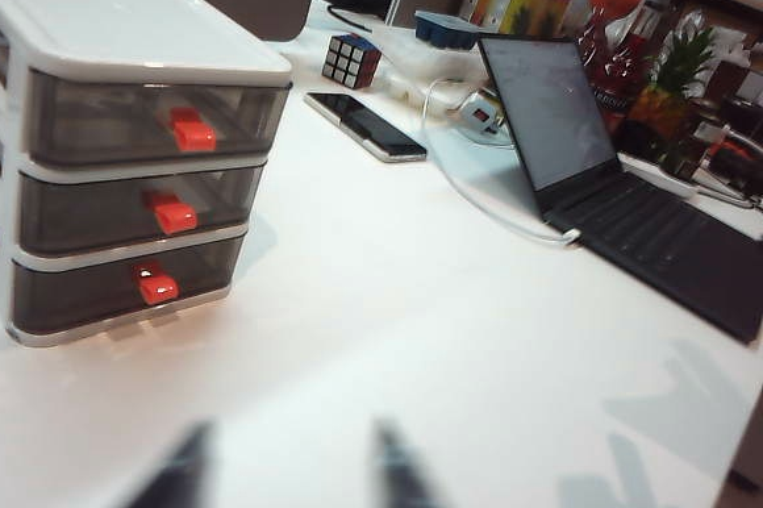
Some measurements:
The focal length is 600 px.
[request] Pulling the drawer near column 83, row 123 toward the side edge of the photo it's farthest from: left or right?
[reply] Right
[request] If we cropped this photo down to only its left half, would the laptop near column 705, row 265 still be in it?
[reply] No
